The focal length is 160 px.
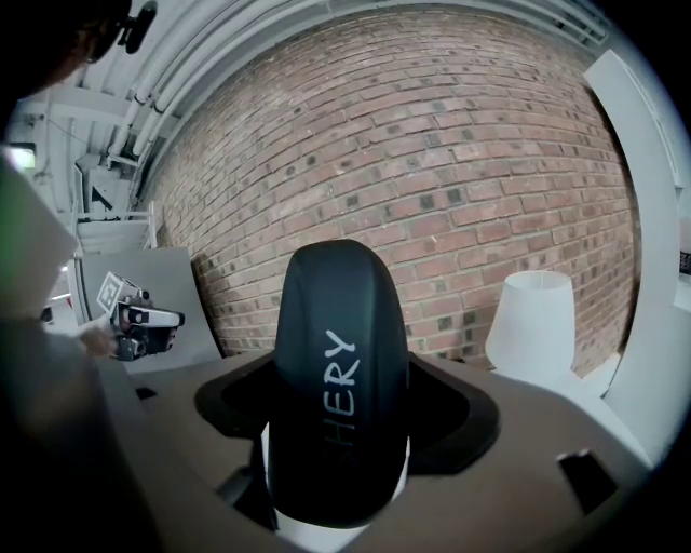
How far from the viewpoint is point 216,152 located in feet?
1.860

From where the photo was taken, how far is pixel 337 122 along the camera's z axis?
1.374ft

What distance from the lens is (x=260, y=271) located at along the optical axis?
0.578 metres

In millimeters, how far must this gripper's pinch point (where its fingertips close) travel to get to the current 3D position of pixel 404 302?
400

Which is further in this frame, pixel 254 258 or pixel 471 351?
pixel 254 258

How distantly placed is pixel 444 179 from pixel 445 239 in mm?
168

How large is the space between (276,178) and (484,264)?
28.26 inches

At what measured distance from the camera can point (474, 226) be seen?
1.235 ft

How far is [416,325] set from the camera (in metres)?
0.461

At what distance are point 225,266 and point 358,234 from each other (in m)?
0.609

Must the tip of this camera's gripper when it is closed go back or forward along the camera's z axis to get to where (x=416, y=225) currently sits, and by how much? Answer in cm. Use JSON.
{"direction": "forward", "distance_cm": 31.3}

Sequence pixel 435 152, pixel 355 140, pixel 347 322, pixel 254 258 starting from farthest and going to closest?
pixel 254 258
pixel 355 140
pixel 435 152
pixel 347 322

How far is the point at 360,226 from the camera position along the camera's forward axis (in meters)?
0.460

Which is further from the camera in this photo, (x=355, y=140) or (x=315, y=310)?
(x=355, y=140)

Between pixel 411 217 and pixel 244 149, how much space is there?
28.26 inches

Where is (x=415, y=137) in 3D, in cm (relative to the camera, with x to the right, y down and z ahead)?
(20.1, -39.5, 37.4)

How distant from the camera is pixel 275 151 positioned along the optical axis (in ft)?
1.603

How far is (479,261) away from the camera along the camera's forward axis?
0.386 meters

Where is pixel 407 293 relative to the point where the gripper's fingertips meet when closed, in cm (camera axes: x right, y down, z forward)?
(18.5, 0.6, 34.8)

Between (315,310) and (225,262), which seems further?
(225,262)

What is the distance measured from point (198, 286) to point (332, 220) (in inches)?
33.79

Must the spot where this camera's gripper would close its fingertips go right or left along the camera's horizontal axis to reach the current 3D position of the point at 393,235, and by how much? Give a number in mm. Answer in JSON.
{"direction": "right", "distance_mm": 140}

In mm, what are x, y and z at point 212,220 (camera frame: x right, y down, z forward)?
(-630, -245, 622)

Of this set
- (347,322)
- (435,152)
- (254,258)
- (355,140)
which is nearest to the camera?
(347,322)

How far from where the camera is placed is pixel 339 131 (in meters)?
0.424

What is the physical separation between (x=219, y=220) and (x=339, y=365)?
82.5 cm

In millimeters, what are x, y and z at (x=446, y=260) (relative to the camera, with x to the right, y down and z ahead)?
(280, -33, 412)
